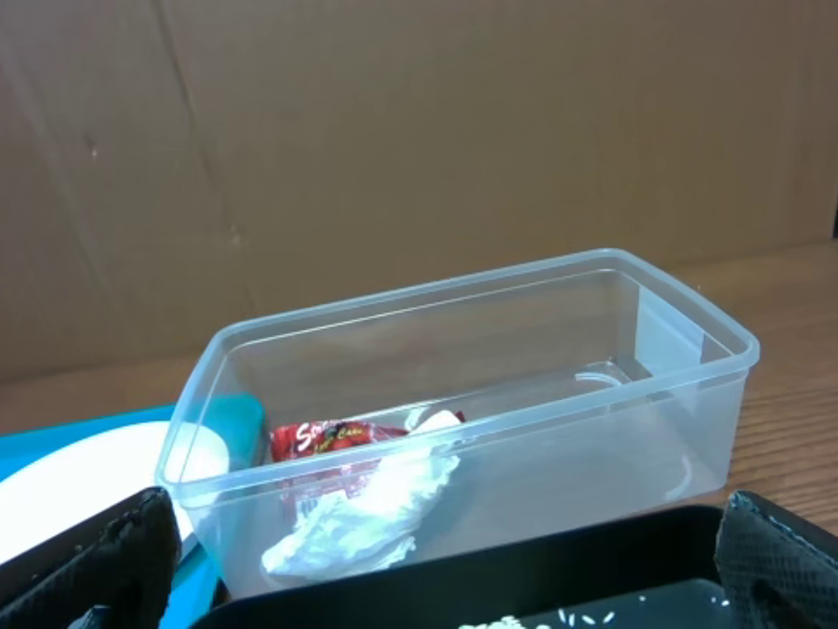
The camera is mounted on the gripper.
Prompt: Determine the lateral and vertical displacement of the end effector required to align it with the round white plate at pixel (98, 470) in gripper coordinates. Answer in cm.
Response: 26.2 cm to the left / 21.2 cm down

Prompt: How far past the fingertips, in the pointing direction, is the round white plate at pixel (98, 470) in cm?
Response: ~26.0 cm

